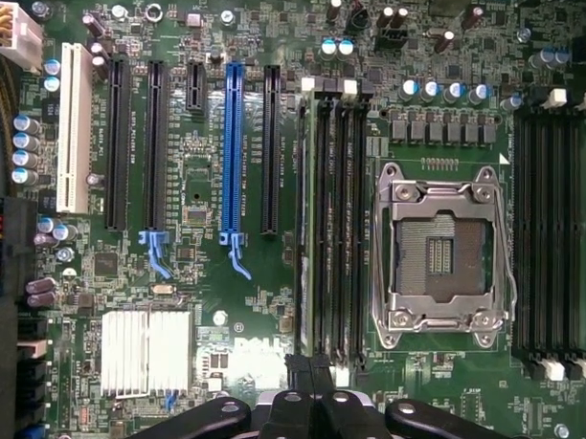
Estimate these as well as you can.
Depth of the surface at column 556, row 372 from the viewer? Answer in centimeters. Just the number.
19.8

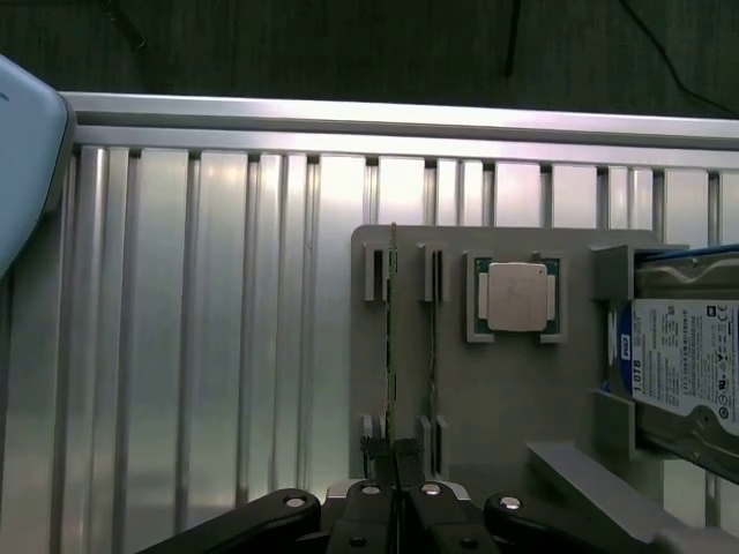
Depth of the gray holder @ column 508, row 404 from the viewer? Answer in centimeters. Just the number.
29.8

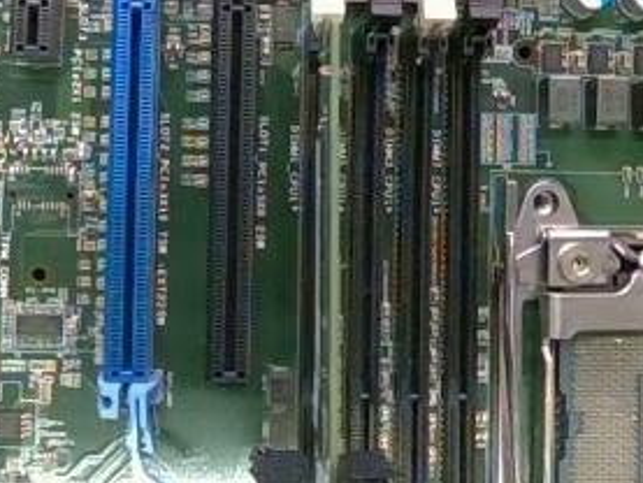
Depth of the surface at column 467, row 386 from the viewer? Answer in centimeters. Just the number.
20.1

